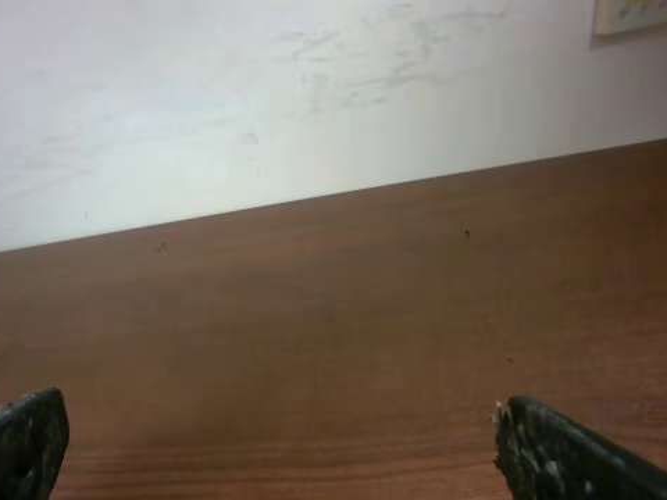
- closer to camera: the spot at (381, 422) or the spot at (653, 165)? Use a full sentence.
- Of the spot at (381, 422) and the spot at (653, 165), the camera is closer to the spot at (381, 422).
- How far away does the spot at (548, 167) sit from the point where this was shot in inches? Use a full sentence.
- From where the picture was taken, the spot at (548, 167) is about 23.4in away.
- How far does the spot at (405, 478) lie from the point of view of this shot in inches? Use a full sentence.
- In this image, the depth of the spot at (405, 478) is roughly 10.2in.
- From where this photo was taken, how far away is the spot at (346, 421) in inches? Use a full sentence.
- The range from the camera to the spot at (346, 421) is 11.7in.
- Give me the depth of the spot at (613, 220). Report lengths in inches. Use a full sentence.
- As far as I can tell, the spot at (613, 220) is 18.4in from the camera.
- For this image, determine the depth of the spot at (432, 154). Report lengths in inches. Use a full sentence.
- The distance between the camera and the spot at (432, 154) comes out to 24.0in.
